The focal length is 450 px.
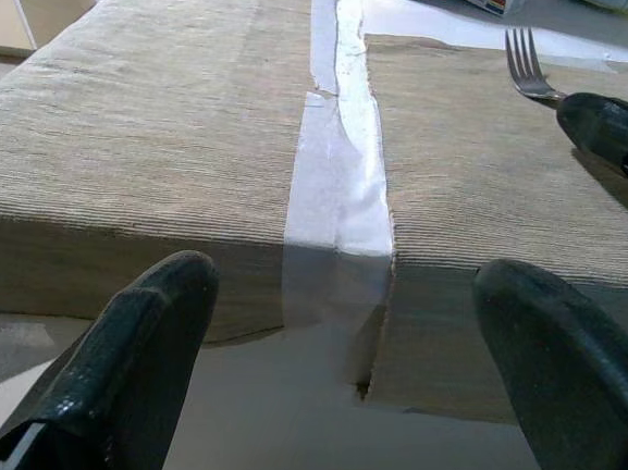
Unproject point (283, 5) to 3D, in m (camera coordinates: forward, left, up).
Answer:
(0.371, 0.026, 0.194)

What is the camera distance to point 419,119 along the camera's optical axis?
0.26 metres

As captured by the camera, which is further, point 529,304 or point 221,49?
point 221,49

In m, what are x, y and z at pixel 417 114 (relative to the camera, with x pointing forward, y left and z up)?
(0.262, -0.061, 0.072)

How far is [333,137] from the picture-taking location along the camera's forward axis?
237mm

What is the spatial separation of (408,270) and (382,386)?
0.10 metres

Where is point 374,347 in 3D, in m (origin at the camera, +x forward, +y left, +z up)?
(0.242, -0.034, -0.063)

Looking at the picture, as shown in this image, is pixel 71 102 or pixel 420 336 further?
pixel 71 102

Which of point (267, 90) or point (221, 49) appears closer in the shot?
point (267, 90)

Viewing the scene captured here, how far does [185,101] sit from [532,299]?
0.22 m

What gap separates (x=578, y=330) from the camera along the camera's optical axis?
6.9cm

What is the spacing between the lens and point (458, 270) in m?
0.18

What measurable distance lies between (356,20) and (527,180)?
221 millimetres

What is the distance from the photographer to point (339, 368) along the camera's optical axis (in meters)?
0.28

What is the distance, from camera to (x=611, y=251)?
192mm

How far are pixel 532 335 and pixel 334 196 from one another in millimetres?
133

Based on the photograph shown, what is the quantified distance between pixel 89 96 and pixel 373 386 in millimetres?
230

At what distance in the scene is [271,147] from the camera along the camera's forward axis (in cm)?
22.5

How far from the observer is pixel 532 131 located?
259mm

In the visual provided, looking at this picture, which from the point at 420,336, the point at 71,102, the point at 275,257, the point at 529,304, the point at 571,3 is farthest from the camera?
the point at 571,3

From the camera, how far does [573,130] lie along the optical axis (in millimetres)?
242

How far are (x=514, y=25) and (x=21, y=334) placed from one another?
44.5 centimetres

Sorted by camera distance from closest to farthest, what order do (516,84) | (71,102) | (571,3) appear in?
1. (71,102)
2. (516,84)
3. (571,3)
